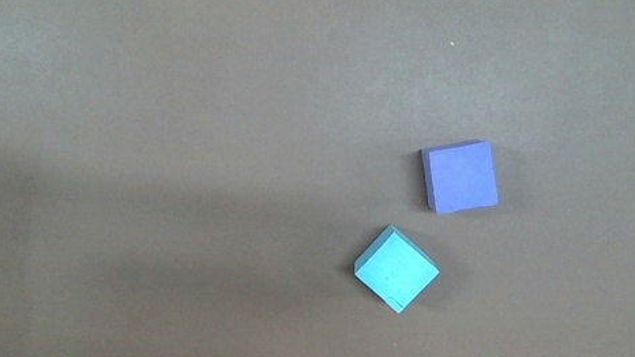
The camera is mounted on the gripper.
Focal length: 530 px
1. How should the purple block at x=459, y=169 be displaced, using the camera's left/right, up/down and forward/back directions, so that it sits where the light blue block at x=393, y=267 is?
Left 6.0 cm / down 9.4 cm / forward 2.5 cm.
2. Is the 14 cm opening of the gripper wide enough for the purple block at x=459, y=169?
Yes.
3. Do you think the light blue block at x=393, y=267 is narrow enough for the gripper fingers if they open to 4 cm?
No.
